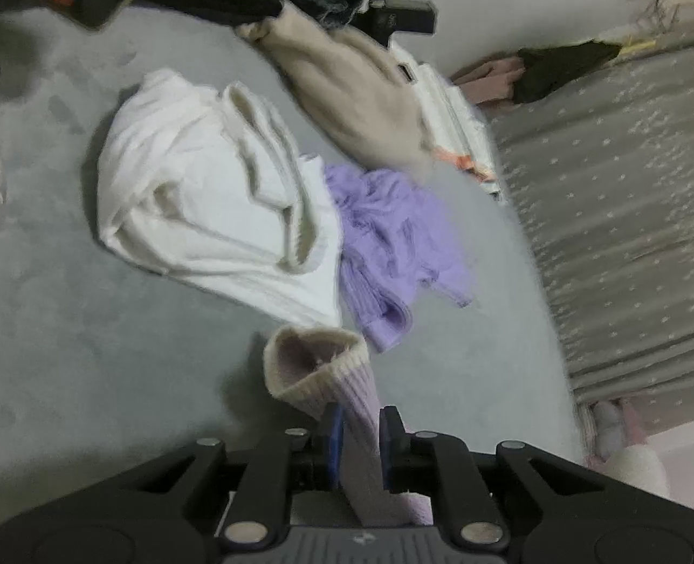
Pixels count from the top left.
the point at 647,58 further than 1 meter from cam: Yes
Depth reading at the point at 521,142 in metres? Somewhere near 2.11 meters.
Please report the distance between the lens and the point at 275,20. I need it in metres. That's 0.29 meters.
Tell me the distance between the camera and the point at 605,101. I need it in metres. Somewhere near 1.82 meters.
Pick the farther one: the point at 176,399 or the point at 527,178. Looks like the point at 527,178.
